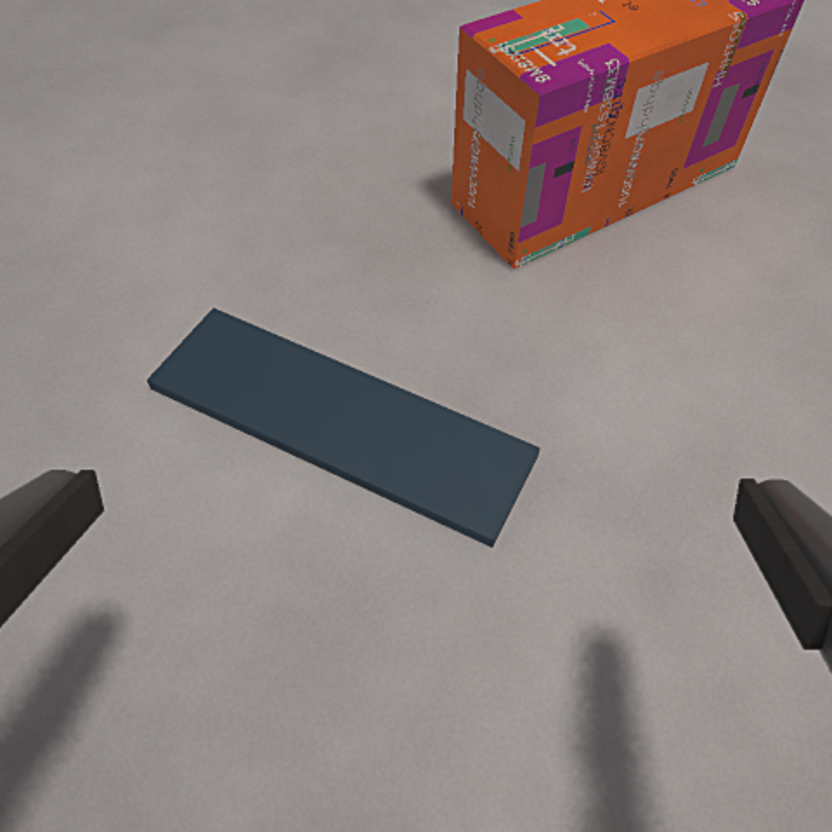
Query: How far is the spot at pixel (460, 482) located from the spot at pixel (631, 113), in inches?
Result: 4.1
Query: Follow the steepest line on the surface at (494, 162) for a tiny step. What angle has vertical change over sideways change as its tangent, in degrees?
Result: 90
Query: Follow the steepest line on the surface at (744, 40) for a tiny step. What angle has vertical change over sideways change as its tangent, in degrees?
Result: 90
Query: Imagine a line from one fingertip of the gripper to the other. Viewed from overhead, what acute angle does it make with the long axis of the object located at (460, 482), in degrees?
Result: 24
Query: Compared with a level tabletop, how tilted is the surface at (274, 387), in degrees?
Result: 0
